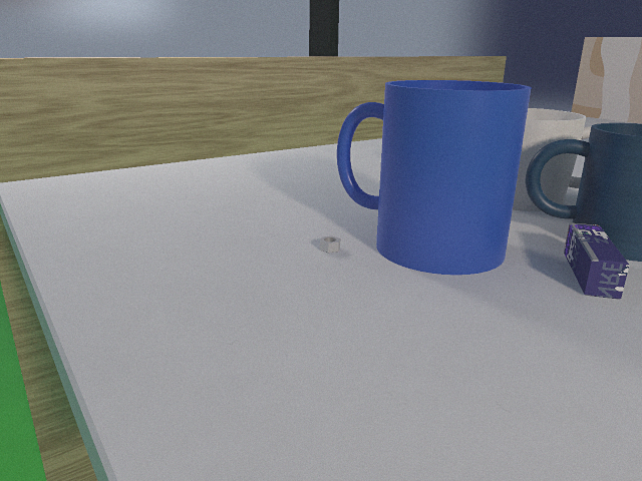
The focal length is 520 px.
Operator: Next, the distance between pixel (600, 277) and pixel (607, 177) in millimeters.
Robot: ~85mm.
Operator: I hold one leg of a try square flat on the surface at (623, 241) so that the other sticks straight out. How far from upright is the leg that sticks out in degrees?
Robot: ~90°.
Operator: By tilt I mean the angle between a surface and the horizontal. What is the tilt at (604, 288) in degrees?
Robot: ~90°.
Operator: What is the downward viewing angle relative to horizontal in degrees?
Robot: ~21°.
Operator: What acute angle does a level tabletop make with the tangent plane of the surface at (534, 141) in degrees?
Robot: ~88°.
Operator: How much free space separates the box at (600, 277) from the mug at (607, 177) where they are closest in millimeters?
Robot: ~7mm.
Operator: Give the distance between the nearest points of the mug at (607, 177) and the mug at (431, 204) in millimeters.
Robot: ~31mm.
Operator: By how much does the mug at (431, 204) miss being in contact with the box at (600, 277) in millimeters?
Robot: ~39mm.
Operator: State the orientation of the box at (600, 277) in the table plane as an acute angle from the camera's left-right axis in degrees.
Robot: ~76°.
